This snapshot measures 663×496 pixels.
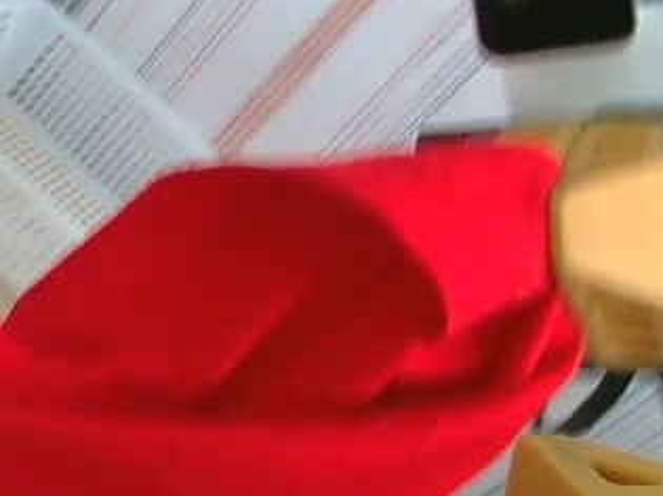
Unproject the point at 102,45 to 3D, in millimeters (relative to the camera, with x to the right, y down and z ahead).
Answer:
(-236, -210, 815)

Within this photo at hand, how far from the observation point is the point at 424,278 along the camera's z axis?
146 mm

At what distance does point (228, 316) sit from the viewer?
0.160m

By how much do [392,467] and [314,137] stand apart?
2.072 feet

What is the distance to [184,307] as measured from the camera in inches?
6.39

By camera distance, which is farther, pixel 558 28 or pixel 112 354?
pixel 558 28

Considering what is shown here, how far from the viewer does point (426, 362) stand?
0.534 ft

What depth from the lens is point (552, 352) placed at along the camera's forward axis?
0.575 feet

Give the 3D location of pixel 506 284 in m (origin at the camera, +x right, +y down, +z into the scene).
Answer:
(0.030, 0.006, 0.150)

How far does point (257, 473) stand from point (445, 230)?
56 mm

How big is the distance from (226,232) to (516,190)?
2.19 inches

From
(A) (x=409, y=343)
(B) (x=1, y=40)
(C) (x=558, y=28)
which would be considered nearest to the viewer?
(A) (x=409, y=343)

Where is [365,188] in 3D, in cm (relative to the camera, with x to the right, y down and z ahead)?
(0.6, -1.1, 14.4)

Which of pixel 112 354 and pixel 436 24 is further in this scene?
pixel 436 24

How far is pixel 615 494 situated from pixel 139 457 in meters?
0.096

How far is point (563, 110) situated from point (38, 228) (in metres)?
0.411

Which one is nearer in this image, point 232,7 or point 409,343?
point 409,343

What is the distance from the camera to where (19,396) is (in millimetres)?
160

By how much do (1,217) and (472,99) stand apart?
40.7 centimetres

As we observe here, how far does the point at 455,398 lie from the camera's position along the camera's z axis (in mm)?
164

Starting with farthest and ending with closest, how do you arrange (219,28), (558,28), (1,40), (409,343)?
(219,28)
(1,40)
(558,28)
(409,343)

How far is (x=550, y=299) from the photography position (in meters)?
0.161

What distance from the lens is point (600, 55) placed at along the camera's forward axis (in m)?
0.228
